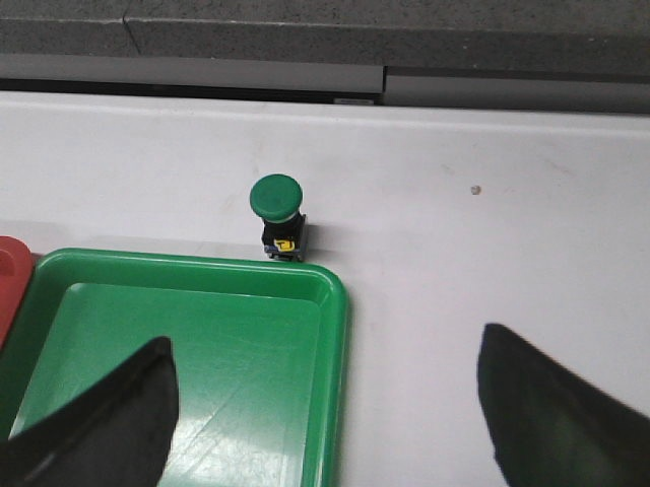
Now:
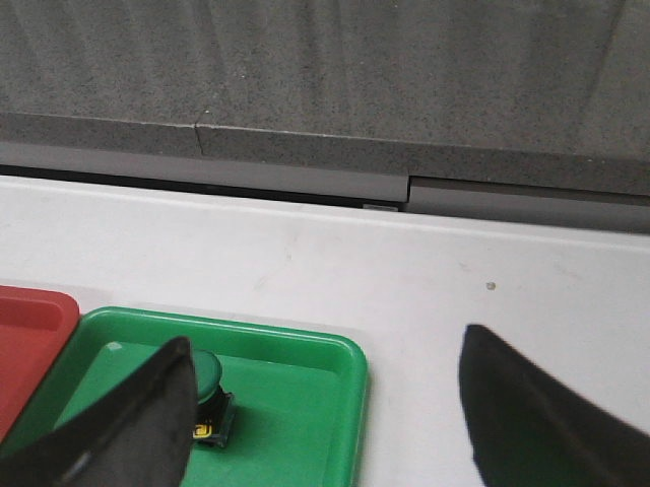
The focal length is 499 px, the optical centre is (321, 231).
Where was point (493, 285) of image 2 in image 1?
[478, 189]
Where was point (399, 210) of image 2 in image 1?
[375, 103]
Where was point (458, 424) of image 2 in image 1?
[440, 344]
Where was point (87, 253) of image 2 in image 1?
[31, 181]
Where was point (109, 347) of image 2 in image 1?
[73, 289]
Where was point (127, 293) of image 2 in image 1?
[83, 227]
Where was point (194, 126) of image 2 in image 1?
[122, 20]
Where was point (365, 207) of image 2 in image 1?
[336, 102]
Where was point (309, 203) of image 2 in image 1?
[273, 100]
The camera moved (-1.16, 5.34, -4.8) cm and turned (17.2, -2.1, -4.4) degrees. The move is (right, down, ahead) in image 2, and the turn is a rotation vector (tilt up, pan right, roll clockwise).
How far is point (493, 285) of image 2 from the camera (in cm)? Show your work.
Same point in image 1: (478, 189)
Lens distortion: small
Corrected for the turn = (478, 189) rotated by (-17.2, 2.1, 4.4) degrees = (499, 354)
Disparity in y = 354 - 285 = 69 px
Pixels from centre = 354 - 231 = 123 px
Depth = (focal length · move down - pixels from centre · move ahead) / disparity = (499 · 5.34 - 123 · (-4.8)) / 69 = (2664.66 - (-590.4)) / 69 = 3255.06 / 69 = 47.2 cm
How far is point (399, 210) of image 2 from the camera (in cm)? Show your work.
Same point in image 1: (375, 103)
Lens distortion: small
Corrected for the turn = (375, 103) rotated by (-17.2, 2.1, 4.4) degrees = (396, 260)
Disparity in y = 260 - 210 = 50 px
Pixels from centre = 260 - 231 = 29 px
Depth = (focal length · move down - pixels from centre · move ahead) / disparity = (499 · 5.34 - 29 · (-4.8)) / 50 = (2664.66 - (-139.2)) / 50 = 2803.86 / 50 = 56.1 cm
